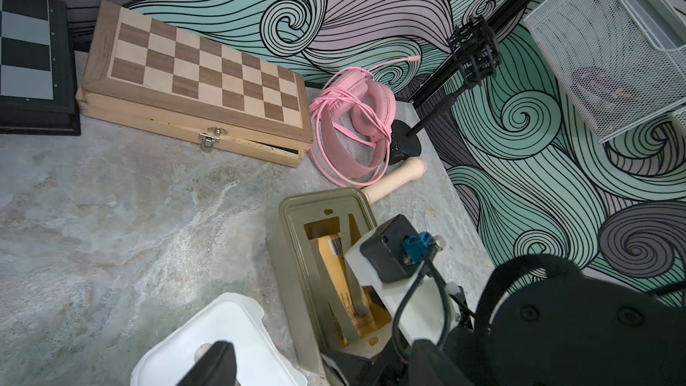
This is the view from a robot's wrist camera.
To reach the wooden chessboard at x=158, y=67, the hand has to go left.
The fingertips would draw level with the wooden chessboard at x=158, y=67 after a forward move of 30.8cm.
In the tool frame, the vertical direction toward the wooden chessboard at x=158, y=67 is up.
